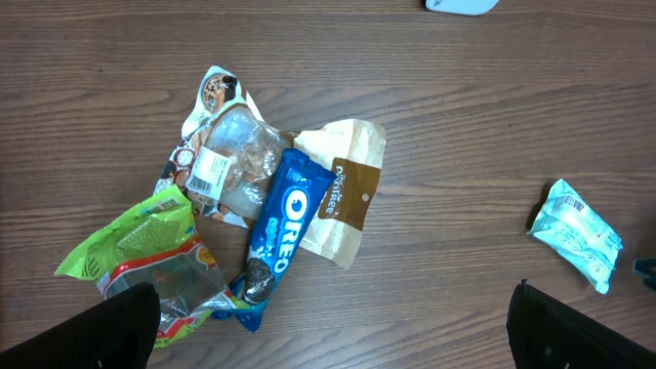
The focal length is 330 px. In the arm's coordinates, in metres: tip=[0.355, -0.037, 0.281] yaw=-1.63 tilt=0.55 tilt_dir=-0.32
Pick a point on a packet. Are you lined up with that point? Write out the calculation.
Packet: pixel (570, 229)
Where the gripper would land: (289, 236)
Error right in the picture ≈ 0.338 m
Error up in the picture ≈ 0.007 m
Picture right, in the arm's axes = (cos(yaw), sin(yaw)) = (cos(-1.63), sin(-1.63)) = (-0.059, -0.998)
Picture up, in the arm's axes = (-sin(yaw), cos(yaw)) = (0.998, -0.059)
Move = error right × picture right + error up × picture up = 0.338 × (-0.059, -0.998) + 0.007 × (0.998, -0.059) = (-0.013, -0.338) m
New position = tip + move = (0.355, -0.037) + (-0.013, -0.338) = (0.342, -0.375) m
Length of the move = √((-0.013)² + (-0.338)²) = 0.338 m
Lined up (within 0.02 m)? 0.338 ≥ 0.02, so no
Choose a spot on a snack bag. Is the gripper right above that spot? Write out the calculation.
Snack bag: pixel (147, 249)
Where the gripper would land: (289, 236)
Error right in the picture ≈ -0.132 m
Error up in the picture ≈ -0.013 m
Picture right, in the arm's axes = (cos(yaw), sin(yaw)) = (cos(-1.63), sin(-1.63)) = (-0.059, -0.998)
Picture up, in the arm's axes = (-sin(yaw), cos(yaw)) = (0.998, -0.059)
Move = error right × picture right + error up × picture up = -0.132 × (-0.059, -0.998) + (-0.013) × (0.998, -0.059) = (-0.005, 0.133) m
New position = tip + move = (0.355, -0.037) + (-0.005, 0.133) = (0.350, 0.096) m
Length of the move = √((-0.005)² + 0.133²) = 0.133 m
Lined up (within 0.02 m)? 0.133 ≥ 0.02, so no
